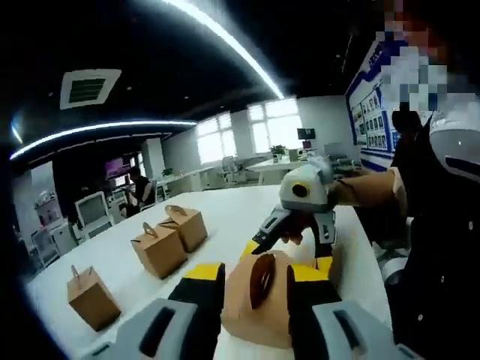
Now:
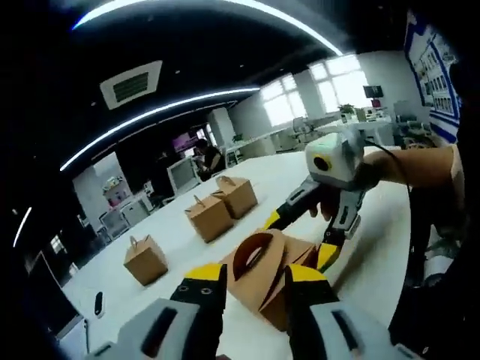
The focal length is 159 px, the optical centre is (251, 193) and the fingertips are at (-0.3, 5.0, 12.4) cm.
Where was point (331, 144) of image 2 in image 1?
[310, 173]
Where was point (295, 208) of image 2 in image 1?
[270, 235]
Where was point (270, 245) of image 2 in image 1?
[275, 265]
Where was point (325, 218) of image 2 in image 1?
[295, 243]
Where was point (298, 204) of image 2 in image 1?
[273, 231]
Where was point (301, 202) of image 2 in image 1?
[276, 230]
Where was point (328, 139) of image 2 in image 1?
[306, 169]
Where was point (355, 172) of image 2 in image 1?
[327, 197]
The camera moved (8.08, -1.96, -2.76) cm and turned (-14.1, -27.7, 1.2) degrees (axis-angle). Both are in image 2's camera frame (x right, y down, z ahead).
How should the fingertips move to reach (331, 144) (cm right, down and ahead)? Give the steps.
Match in image 1: (310, 173)
Lens distortion: large, but it mostly cancels out here
Corrected for the turn = (310, 173) rotated by (14.1, 27.7, -1.2) degrees = (439, 109)
Disparity in x = 439 - 331 = 108 px
Pixels from centre = 439 - 251 = 188 px
Depth = (focal length × move right - pixels from centre × move ahead) / disparity = (159 × 8.08 - 188 × (-2.76)) / 108 = (1284.72 - (-518.88)) / 108 = 1803.6 / 108 = 16.7 cm
Right of the camera ≈ 9.5 cm
Down from the camera ≈ -5.9 cm
From the fingertips = (right, down, depth) - fingertips = (9.5, -5.9, 16.7) - (-0.3, 5.0, 12.4) = (9.8, -10.9, 4.3) cm
Would the fingertips close on that exact spot? no
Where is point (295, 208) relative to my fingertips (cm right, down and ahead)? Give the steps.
Match in image 1: (270, 235)
Lens distortion: small
Corrected for the turn = (270, 235) rotated by (14.1, 27.7, -1.2) degrees = (359, 197)
Disparity in x = 359 - 295 = 64 px
Pixels from centre = 359 - 251 = 108 px
Depth = (focal length × move right - pixels from centre × move ahead) / disparity = (159 × 8.08 - 108 × (-2.76)) / 64 = (1284.72 - (-298.08)) / 64 = 1582.8 / 64 = 24.7 cm
Right of the camera ≈ 7.0 cm
Down from the camera ≈ 2.4 cm
From the fingertips = (right, down, depth) - fingertips = (7.0, 2.4, 24.7) - (-0.3, 5.0, 12.4) = (7.3, -2.6, 12.3) cm
Would the fingertips close on that exact spot? no
